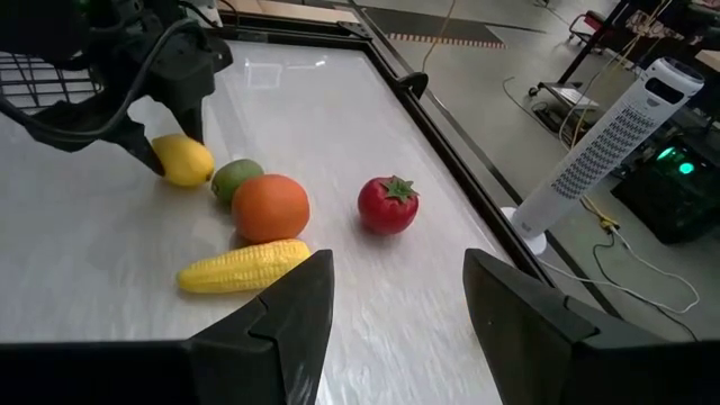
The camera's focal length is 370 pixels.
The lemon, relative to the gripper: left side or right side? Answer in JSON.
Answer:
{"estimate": "left"}
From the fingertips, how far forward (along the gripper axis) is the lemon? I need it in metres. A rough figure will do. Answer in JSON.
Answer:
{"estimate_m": 0.26}
